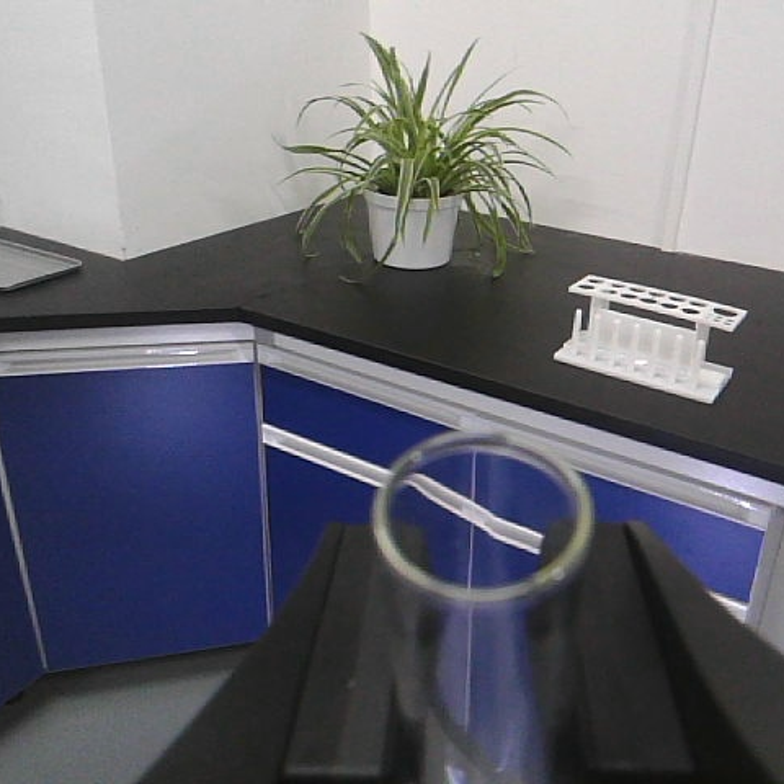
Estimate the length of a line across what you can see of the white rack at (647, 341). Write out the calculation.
Real span ≈ 12.5 cm
Edge pixels: (637, 382), (660, 290)
Apparent span = √((660 − 637)² + (382 − 290)²) = 95 px
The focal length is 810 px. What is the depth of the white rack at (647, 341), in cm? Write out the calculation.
Distance from the camera = focal length × real span ÷ apparent span = 810 × 12.5 ÷ 95 = 106.6 cm
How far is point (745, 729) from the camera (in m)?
0.068
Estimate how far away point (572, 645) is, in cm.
9.0
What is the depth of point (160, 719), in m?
1.424
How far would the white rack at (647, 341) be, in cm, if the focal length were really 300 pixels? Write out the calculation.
Distance from the camera = focal length × real span ÷ apparent span = 300 × 12.5 ÷ 95 = 39.5 cm
